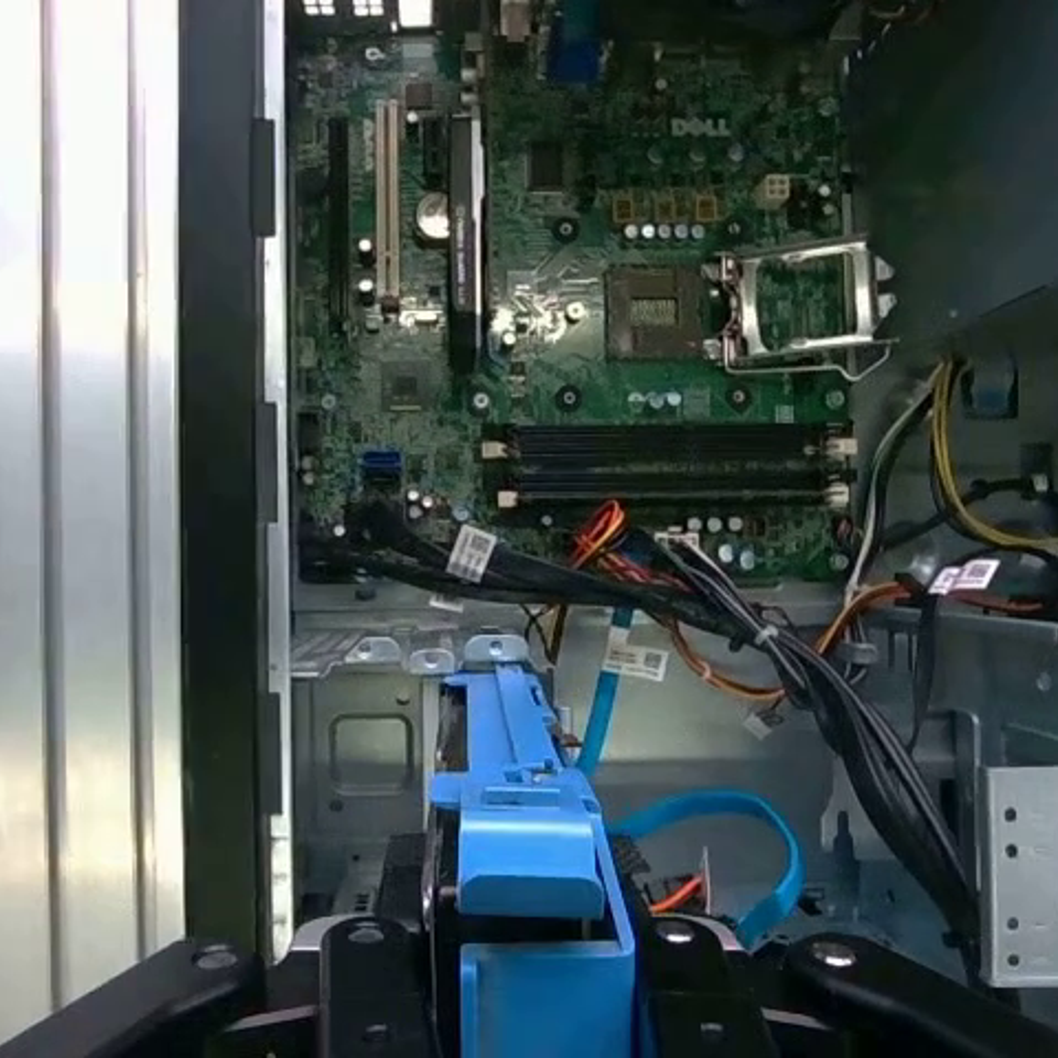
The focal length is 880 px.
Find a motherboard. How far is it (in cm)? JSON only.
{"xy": [514, 225], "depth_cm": 38.7}
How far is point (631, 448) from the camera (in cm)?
37.6
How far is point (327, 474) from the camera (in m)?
0.380
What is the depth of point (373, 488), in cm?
37.7
